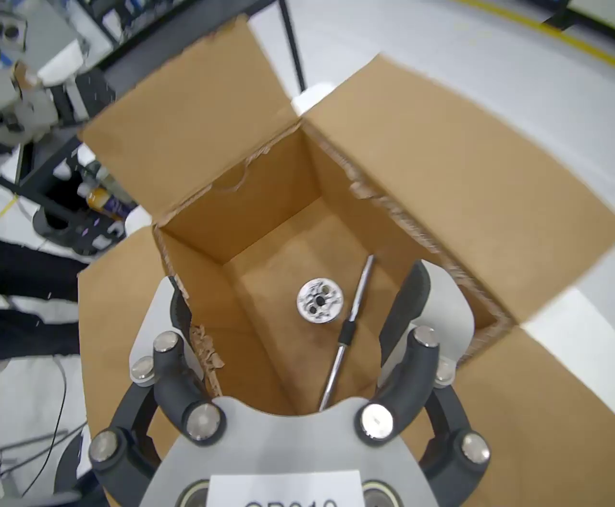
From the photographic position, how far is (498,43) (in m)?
1.244

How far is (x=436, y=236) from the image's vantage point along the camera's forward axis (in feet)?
0.638

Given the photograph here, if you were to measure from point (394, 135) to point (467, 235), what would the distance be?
126 mm

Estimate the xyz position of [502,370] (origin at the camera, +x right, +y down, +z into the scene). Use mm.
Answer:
(138, 81, 147)

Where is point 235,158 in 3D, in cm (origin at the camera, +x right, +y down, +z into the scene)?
(-7.8, -11.3, 29.0)

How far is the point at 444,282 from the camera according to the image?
8.6 centimetres

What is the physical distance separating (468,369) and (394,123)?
0.234 metres

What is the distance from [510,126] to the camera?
0.200 meters

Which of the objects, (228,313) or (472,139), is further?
(228,313)

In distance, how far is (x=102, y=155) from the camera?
258mm

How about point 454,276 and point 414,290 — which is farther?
point 454,276

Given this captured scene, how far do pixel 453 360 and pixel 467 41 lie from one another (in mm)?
2074

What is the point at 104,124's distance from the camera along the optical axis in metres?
0.247

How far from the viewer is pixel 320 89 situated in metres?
0.561

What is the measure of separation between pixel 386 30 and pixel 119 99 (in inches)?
78.97

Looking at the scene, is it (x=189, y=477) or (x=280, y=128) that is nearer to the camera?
(x=189, y=477)

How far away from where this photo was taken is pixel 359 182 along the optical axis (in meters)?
0.245

